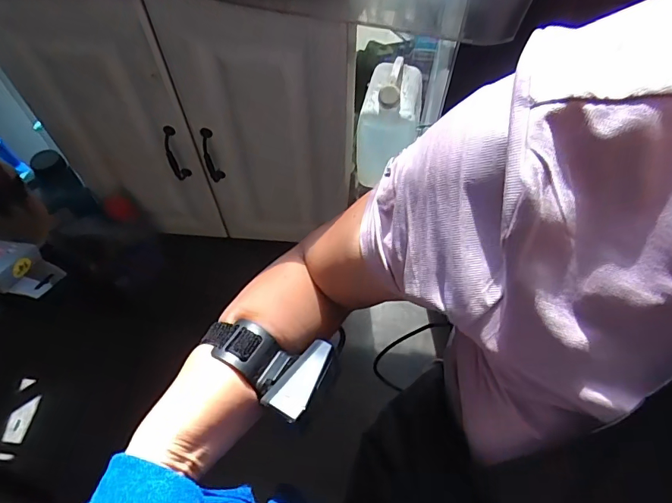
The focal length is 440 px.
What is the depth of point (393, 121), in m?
0.937
